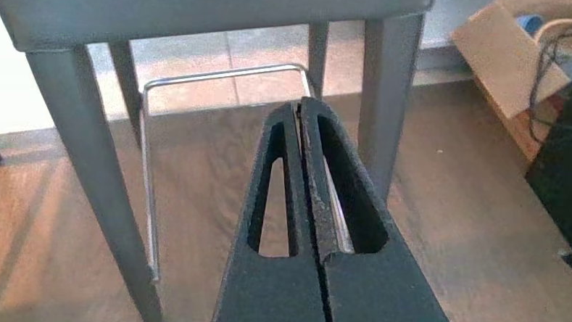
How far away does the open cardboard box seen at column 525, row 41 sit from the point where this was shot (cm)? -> 92.6 centimetres
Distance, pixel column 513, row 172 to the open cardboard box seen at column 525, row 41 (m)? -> 0.267 metres
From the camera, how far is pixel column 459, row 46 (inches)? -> 40.9 inches
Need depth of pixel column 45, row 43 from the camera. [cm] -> 38.0 centimetres
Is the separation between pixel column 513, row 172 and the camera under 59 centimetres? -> No
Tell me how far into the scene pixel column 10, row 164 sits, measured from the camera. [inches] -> 38.6 inches
